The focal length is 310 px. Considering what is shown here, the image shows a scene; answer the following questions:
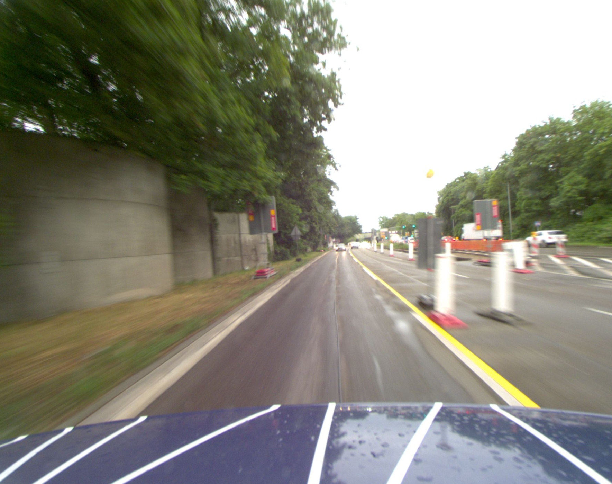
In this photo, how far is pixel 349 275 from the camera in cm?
1540

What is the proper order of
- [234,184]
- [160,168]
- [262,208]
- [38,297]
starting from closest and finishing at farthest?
[38,297] → [160,168] → [234,184] → [262,208]

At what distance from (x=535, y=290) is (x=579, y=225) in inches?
1323

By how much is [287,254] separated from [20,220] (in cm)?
2078

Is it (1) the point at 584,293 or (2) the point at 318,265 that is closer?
(1) the point at 584,293

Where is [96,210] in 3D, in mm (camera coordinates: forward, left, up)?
(8392, 5194, 776)

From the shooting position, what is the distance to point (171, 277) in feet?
41.8

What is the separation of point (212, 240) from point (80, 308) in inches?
363

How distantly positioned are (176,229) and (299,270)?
6.78 m

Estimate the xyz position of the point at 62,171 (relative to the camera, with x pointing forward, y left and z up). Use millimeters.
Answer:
(7976, 5684, 1644)

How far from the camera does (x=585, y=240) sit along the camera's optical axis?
30.6 metres

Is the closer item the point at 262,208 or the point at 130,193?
the point at 130,193

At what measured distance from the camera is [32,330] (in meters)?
7.18

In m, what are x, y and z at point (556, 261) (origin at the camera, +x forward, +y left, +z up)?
(16.64, -14.21, -1.10)

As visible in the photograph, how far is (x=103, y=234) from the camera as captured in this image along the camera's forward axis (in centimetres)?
847

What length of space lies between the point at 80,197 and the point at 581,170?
44.3 meters

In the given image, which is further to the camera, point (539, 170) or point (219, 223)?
point (539, 170)

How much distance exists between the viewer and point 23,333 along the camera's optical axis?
6933mm

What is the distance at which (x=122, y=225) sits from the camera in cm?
884

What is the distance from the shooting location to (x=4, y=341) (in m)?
6.00

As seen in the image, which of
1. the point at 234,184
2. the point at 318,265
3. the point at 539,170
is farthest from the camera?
the point at 539,170

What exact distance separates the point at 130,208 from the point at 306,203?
33988 mm

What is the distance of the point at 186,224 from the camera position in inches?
526
